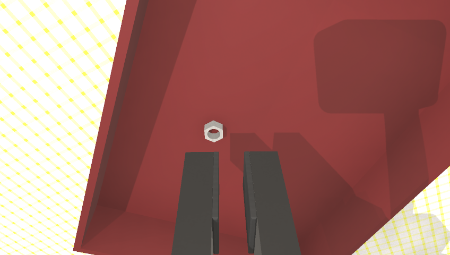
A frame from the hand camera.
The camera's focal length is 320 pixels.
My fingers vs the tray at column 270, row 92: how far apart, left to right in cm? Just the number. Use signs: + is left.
-2.1
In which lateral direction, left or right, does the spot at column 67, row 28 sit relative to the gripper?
left
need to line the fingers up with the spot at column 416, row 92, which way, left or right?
right
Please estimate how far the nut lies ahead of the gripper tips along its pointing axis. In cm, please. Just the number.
4.1
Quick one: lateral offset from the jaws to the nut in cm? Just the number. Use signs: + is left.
0.8
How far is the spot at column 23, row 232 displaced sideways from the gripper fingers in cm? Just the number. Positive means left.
14.5
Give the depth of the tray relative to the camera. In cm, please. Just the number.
16.0
